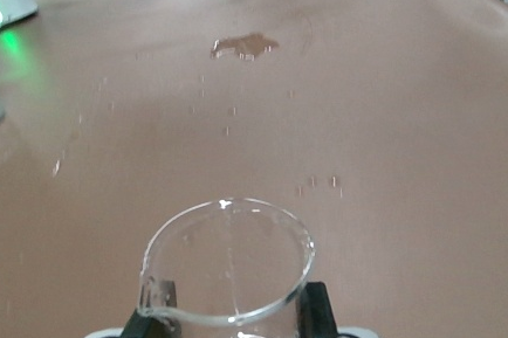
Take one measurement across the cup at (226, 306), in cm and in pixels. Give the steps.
True size ≈ 4.8 cm
Edges: (139, 304), (300, 309)
Size in the image = √((300 - 139)² + (309 - 304)²) = 161 px
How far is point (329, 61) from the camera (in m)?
0.600
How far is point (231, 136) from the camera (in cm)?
49.1
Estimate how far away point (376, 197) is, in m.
0.371
